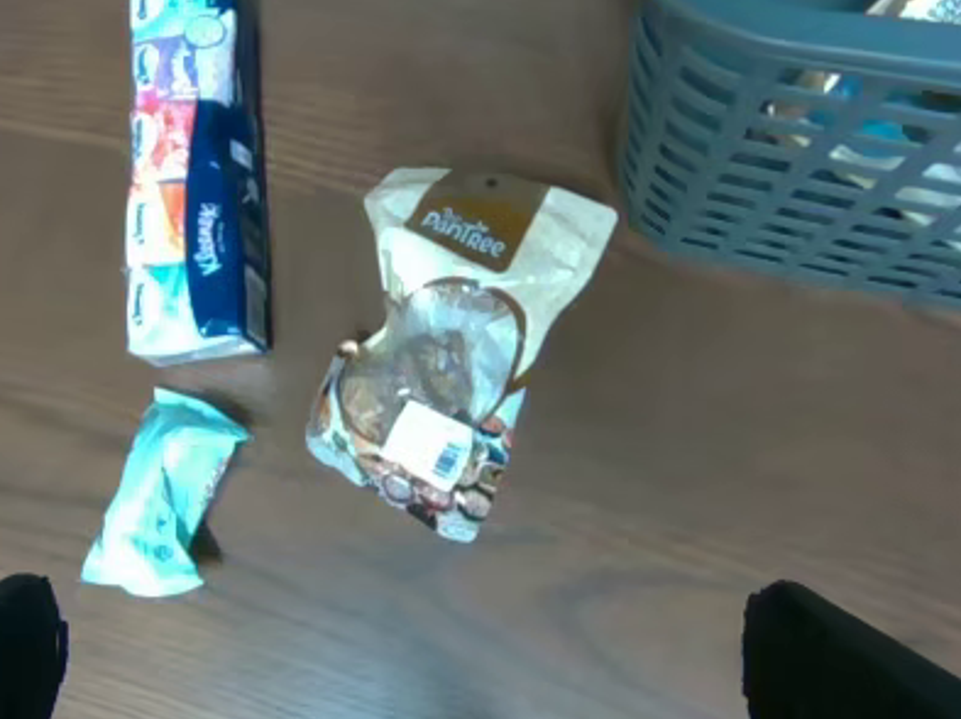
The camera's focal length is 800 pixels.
In terms of horizontal position, is the gripper to the right of the teal packet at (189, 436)? Yes or no?
Yes.
To reach the snack pouch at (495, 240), does the teal packet need to go left or right, judging by the image?
Right.
in the photo, does the teal packet have to go down or up to get to the snack pouch?
Up.
